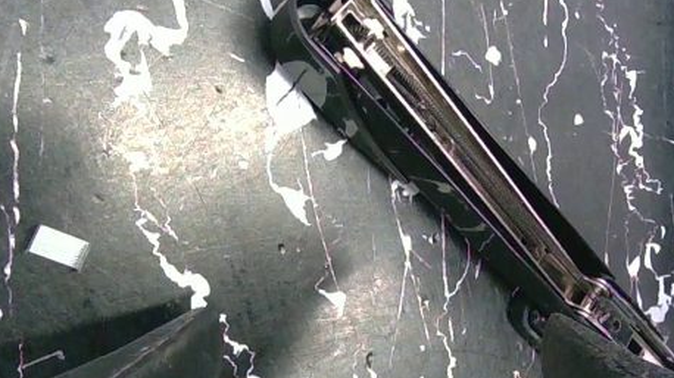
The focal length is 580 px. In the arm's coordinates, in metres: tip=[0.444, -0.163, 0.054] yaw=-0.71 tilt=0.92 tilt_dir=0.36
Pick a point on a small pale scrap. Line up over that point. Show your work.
Small pale scrap: pixel (50, 243)
Spot straight below the gripper: (317, 304)
Gap right in the picture ≈ -0.072 m
Gap up in the picture ≈ 0.021 m
Picture right, in the arm's axes = (cos(yaw), sin(yaw)) = (cos(-0.71), sin(-0.71)) = (0.758, -0.652)
Picture up, in the arm's axes = (-sin(yaw), cos(yaw)) = (0.652, 0.758)
Move = gap right × picture right + gap up × picture up = -0.072 × (0.758, -0.652) + 0.021 × (0.652, 0.758) = (-0.041, 0.063) m
Goal = tip + move = (0.444, -0.163) + (-0.041, 0.063) = (0.403, -0.100) m
Length of the move = √((-0.041)² + 0.063²) = 0.075 m
Lined up to begin with (within 0.02 m)? 0.075 ≥ 0.02, so no
